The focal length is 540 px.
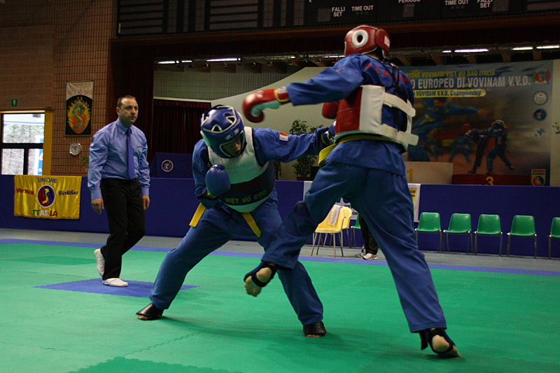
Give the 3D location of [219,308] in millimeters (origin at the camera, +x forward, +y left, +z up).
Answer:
(4266, 481, -974)

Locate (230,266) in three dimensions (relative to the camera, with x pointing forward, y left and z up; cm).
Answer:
(712, 65, -107)

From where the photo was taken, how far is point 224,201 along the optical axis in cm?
354

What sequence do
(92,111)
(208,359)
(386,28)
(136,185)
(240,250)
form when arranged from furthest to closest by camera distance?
(92,111) > (386,28) > (240,250) > (136,185) > (208,359)

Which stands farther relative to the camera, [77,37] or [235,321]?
[77,37]

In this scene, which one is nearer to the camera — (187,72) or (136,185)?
(136,185)

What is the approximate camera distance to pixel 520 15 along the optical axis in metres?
10.4

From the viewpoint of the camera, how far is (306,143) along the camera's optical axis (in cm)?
326

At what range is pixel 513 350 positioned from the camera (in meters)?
3.15

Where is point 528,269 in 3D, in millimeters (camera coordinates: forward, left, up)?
(7637, -3531, -1185)

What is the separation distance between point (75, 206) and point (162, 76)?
30.1ft

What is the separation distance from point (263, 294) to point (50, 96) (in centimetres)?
1287

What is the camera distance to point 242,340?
3.23 meters

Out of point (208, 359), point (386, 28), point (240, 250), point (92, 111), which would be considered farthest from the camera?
point (92, 111)

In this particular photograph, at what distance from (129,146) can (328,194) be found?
2.94 meters

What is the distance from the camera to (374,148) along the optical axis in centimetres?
296

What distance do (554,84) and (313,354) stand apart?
14.9 m

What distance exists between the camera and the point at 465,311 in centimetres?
441

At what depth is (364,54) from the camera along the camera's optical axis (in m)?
3.12

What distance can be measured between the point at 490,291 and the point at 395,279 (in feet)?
9.76

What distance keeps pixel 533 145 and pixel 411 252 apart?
14.2 m

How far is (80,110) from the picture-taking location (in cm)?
1518

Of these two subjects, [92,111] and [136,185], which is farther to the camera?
[92,111]
